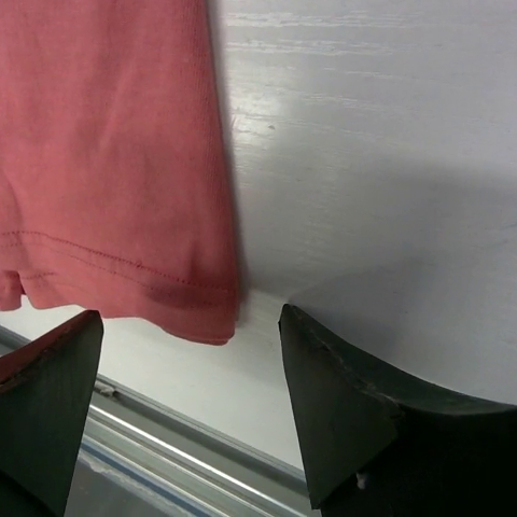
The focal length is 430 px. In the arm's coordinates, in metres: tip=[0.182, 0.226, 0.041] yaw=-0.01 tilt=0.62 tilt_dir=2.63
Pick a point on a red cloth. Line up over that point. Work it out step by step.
Red cloth: at (42, 158)
Where the gripper would land: (203, 303)
Error right in the image ≈ -0.074 m
Error up in the image ≈ 0.041 m
Image right, in the arm's axes = (cos(yaw), sin(yaw)) = (cos(-0.01), sin(-0.01)) = (1.000, -0.010)
Image up, in the arm's axes = (-sin(yaw), cos(yaw)) = (0.010, 1.000)
Move = error right · image right + error up · image up = -0.074 · (1.000, -0.010) + 0.041 · (0.010, 1.000) = (-0.074, 0.042) m
Goal = tip + move = (0.182, 0.226) + (-0.074, 0.042) = (0.108, 0.268) m
Distance to move = √((-0.074)² + 0.042²) = 0.085 m
Already lined up (within 0.02 m)? 0.085 ≥ 0.02, so no
